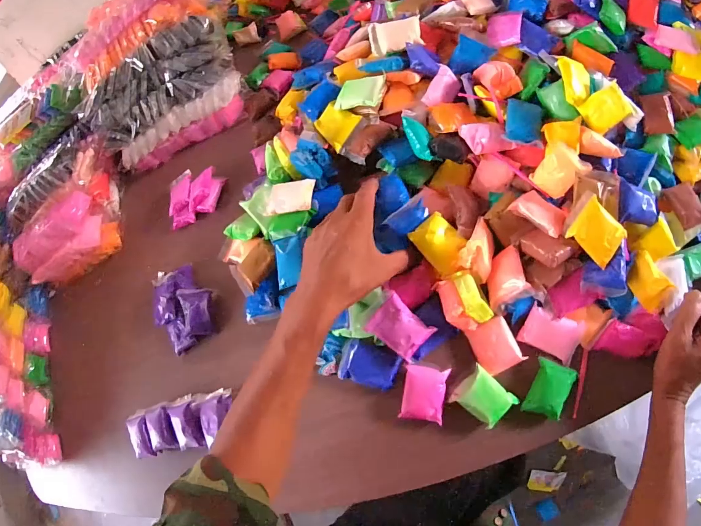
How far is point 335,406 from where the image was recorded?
41.1 centimetres

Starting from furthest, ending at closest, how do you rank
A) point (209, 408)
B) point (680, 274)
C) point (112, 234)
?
point (112, 234) > point (209, 408) > point (680, 274)

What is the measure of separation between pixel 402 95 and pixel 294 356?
344mm

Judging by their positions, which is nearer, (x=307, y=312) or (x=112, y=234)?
(x=307, y=312)

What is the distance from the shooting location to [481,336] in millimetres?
385

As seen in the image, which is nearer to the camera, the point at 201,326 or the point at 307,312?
the point at 307,312

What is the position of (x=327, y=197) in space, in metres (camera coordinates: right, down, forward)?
(-0.031, -0.085, 0.489)

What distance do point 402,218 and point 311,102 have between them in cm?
21.2

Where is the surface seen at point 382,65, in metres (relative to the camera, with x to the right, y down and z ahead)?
(0.033, -0.253, 0.438)

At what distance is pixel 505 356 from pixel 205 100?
23.33 inches

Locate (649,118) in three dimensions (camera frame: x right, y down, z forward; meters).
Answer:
(0.359, -0.180, 0.329)

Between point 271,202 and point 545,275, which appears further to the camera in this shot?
point 271,202

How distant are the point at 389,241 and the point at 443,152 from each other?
122 mm

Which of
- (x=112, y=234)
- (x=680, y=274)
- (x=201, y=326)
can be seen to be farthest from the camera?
(x=112, y=234)

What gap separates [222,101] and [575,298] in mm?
589

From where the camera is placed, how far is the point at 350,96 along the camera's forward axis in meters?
0.45

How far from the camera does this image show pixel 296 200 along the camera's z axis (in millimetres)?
470

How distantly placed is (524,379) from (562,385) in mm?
43

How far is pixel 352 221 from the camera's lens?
0.39 metres

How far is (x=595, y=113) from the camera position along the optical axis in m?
0.34

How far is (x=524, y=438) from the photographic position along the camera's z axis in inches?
13.76

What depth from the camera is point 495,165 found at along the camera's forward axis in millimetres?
415

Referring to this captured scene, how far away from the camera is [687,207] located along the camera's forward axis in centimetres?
30.6
